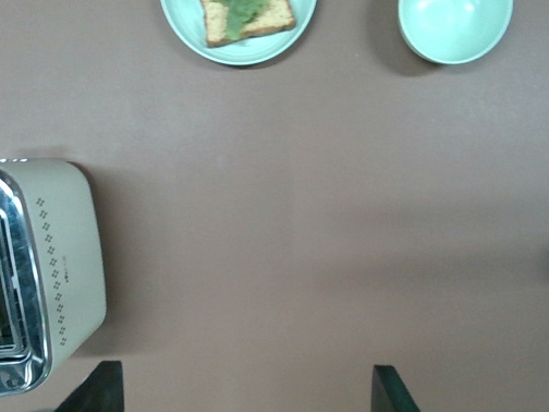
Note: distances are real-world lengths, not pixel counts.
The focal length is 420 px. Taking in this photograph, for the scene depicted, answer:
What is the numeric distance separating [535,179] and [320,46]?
35.2 centimetres

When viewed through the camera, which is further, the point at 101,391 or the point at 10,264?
the point at 10,264

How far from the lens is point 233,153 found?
1.918 feet

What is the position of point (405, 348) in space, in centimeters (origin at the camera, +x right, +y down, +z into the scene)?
(19.6, 21.3, 61.9)

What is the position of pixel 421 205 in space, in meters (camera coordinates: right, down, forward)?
(0.206, 0.000, 0.594)

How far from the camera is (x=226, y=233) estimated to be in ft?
1.962

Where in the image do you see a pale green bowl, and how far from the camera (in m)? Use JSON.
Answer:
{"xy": [455, 11], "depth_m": 0.552}

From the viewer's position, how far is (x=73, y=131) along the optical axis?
0.580 meters

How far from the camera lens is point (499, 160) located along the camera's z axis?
588 mm

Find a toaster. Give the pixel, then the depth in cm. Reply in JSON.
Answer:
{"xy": [4, 273], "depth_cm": 42.2}

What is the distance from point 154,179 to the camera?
588 millimetres

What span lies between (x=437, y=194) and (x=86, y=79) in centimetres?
50.5

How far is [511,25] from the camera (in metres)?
0.567

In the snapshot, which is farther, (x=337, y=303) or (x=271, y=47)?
(x=337, y=303)

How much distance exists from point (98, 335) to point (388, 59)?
1.860 feet

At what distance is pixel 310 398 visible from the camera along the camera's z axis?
2.060ft

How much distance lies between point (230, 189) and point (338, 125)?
17.1cm

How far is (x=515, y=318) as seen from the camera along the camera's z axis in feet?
2.017

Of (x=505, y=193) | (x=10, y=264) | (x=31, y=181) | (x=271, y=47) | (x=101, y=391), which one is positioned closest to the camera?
(x=101, y=391)
